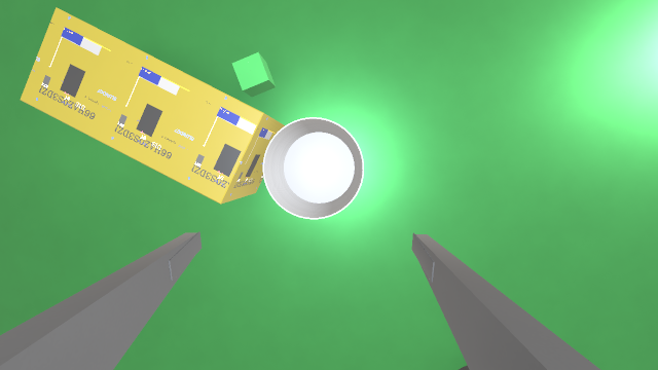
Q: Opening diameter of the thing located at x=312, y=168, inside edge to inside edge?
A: 9.6 centimeters.
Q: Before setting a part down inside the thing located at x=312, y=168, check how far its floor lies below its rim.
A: 5.9 centimeters.
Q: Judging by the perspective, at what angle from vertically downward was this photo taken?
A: 5 deg.
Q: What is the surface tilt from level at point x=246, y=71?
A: 0 deg.
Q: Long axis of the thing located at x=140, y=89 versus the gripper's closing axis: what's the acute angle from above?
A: 27 deg.
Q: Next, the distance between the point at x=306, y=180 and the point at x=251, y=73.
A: 13.2 centimeters.
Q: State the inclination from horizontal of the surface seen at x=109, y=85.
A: 0 deg.
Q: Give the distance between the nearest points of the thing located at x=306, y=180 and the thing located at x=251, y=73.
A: 6.1 centimeters.
